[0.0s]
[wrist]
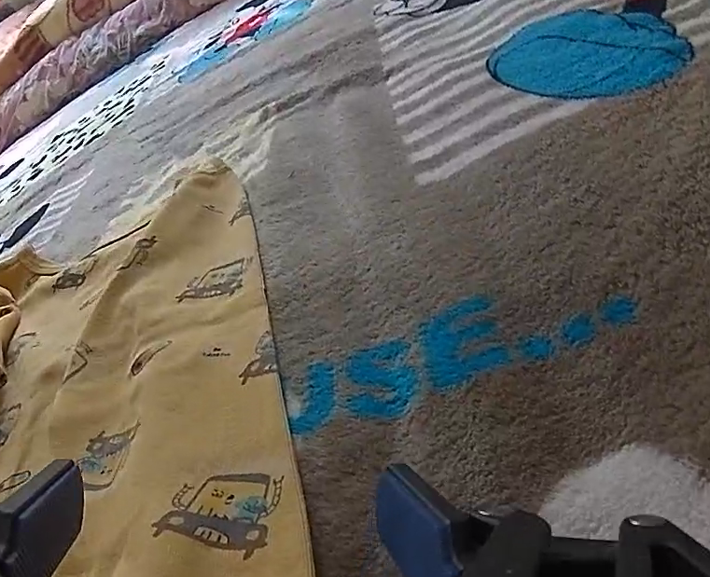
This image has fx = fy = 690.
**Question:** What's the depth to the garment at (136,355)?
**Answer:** ~26.4 centimeters

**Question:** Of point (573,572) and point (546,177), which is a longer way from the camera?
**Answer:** point (546,177)

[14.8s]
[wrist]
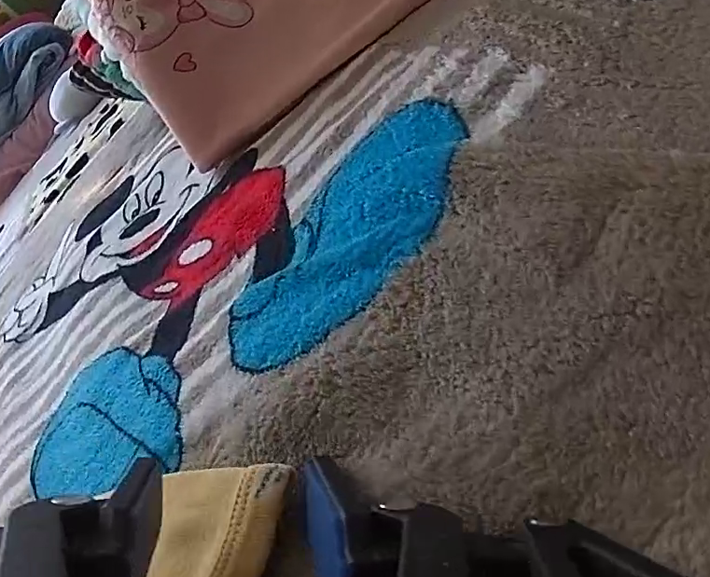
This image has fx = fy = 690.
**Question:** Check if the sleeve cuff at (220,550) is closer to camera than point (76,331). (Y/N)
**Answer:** Y

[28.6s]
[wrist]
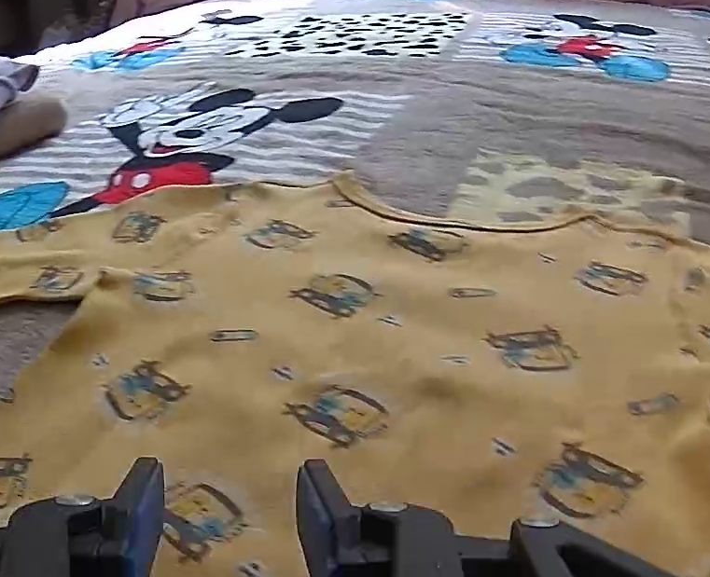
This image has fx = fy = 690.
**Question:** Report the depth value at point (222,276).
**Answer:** ~32.6 centimeters

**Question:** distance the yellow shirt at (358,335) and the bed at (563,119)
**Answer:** ~30.8 centimeters

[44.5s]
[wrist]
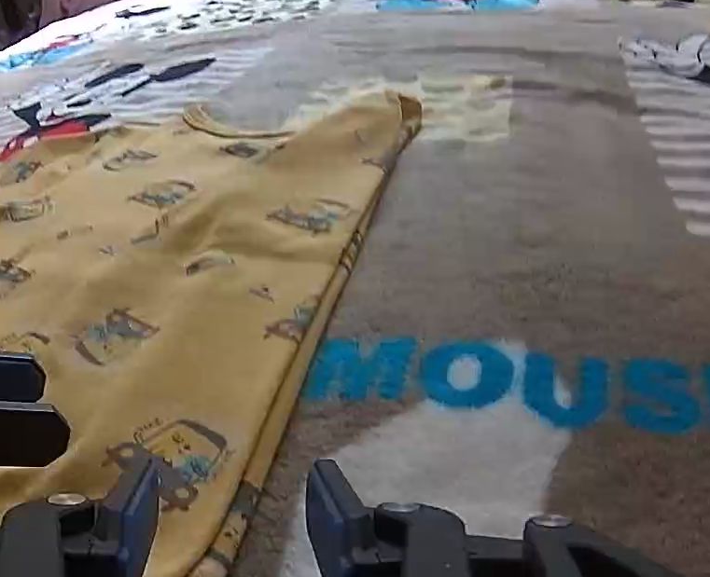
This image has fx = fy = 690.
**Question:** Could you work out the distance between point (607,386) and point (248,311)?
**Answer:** ~12.3 centimeters

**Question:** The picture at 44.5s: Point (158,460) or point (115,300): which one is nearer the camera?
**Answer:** point (158,460)

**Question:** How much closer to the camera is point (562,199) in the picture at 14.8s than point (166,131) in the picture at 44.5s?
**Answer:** 27.5 centimeters

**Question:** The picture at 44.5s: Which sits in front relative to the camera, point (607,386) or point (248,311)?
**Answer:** point (607,386)

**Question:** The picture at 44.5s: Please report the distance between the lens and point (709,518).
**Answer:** ~15.2 centimeters

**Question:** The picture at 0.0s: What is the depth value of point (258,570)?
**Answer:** ~16.2 centimeters

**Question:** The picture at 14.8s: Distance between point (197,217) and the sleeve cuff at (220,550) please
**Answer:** ~22.6 centimeters

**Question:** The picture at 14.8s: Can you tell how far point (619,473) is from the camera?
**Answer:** ~10.1 centimeters

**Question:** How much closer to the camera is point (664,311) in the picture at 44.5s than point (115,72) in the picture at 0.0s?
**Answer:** 107.5 centimeters

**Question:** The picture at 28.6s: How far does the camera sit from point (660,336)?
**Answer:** ~27.0 centimeters

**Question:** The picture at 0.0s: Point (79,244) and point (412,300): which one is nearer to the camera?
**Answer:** point (412,300)

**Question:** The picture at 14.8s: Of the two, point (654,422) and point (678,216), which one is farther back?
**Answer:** point (678,216)

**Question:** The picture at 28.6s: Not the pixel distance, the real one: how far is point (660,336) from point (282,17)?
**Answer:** ~92.5 centimeters

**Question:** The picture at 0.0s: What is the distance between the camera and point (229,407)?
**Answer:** ~21.9 centimeters

